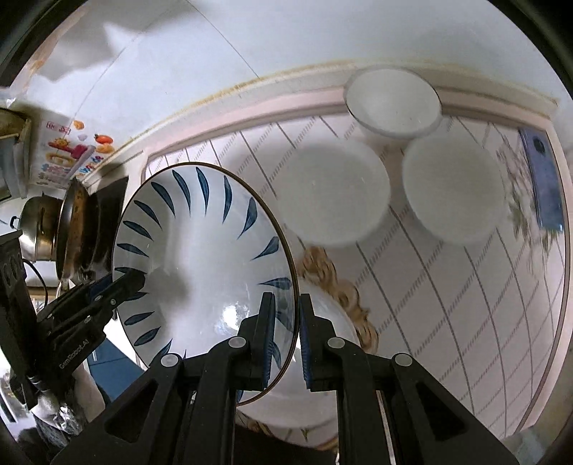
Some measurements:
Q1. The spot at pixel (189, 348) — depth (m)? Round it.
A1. I'd say 0.17 m.

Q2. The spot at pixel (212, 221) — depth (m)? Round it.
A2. I'd say 0.15 m.

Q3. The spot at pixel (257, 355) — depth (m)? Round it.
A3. I'd say 0.07 m.

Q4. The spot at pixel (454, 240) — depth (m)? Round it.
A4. I'd say 0.16 m.

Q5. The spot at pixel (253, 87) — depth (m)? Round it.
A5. I'd say 0.28 m.

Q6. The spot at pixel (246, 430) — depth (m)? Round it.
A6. I'd say 0.28 m.

